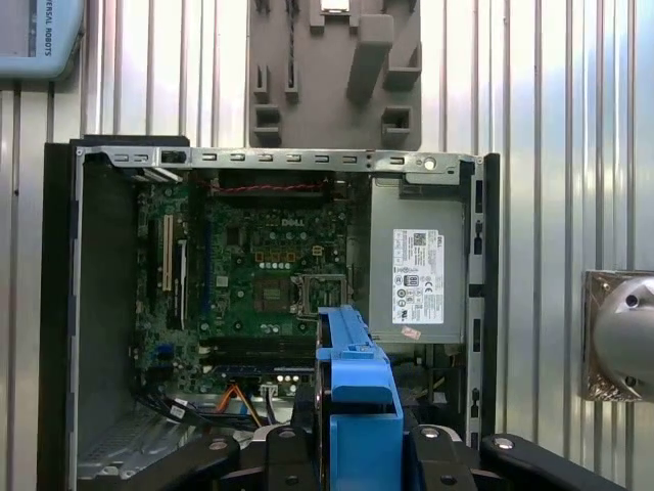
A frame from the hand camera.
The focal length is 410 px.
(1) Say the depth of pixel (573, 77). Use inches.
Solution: around 19.7in
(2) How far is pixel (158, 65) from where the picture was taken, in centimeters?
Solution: around 48.9cm
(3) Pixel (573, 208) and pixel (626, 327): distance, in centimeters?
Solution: around 15.1cm
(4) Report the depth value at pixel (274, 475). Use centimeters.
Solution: around 9.3cm
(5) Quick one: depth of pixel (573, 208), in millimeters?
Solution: around 499mm
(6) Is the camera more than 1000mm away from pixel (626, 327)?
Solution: no
